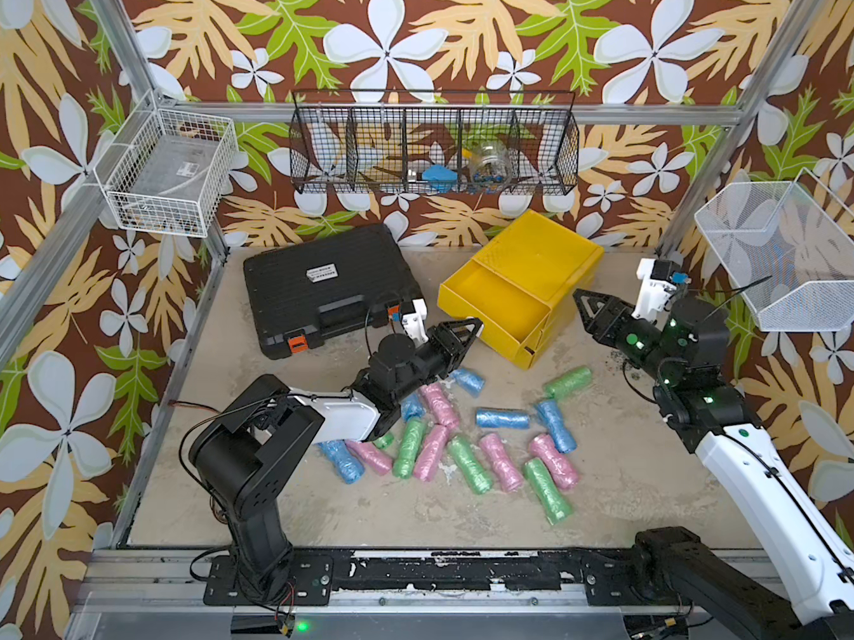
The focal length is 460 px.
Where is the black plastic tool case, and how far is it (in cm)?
(305, 295), 105.7 cm
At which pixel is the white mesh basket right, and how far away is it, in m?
(798, 257), 0.830 m
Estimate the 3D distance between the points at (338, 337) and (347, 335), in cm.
2.3
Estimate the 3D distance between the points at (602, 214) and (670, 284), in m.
0.583
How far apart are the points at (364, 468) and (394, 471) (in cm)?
5.8
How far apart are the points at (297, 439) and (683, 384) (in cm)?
46.4
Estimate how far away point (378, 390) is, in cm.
73.2
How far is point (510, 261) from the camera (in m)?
0.917
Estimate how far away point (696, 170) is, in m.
1.088
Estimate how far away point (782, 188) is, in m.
0.870
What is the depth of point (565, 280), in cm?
87.7
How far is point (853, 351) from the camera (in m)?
0.719
